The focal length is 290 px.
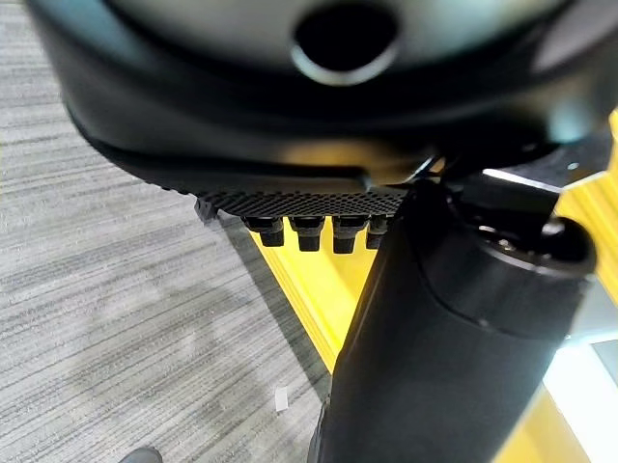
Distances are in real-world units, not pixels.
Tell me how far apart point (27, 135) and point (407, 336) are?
72.7 cm

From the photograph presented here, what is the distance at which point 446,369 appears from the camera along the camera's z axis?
61 millimetres

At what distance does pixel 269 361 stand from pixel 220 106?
1.931ft

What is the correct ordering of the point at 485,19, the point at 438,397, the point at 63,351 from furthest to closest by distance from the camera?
the point at 63,351
the point at 438,397
the point at 485,19

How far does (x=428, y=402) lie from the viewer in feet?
0.214

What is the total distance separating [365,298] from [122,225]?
594 mm

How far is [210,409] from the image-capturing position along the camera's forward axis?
50.4 centimetres

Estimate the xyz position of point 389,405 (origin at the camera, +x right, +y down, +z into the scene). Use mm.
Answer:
(16, 38, 69)

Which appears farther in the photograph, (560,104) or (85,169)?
(85,169)

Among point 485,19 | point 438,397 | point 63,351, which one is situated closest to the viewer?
point 485,19

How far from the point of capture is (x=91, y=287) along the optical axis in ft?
1.583

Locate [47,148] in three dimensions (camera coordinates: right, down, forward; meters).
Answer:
(-0.486, -0.169, 0.520)

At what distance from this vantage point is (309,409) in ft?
1.909

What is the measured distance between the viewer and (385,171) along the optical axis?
0.202 feet

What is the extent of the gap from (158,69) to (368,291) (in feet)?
0.200

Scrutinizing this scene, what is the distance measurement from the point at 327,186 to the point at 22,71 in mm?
792

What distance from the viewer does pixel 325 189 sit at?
7.0cm

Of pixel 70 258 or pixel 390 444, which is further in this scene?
pixel 70 258

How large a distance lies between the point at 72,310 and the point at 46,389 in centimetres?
11.3

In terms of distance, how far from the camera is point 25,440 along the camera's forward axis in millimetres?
387

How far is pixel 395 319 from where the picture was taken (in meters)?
0.064

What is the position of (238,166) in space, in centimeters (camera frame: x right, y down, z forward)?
(-1.8, -1.7, 6.4)

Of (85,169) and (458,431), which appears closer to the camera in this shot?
(458,431)
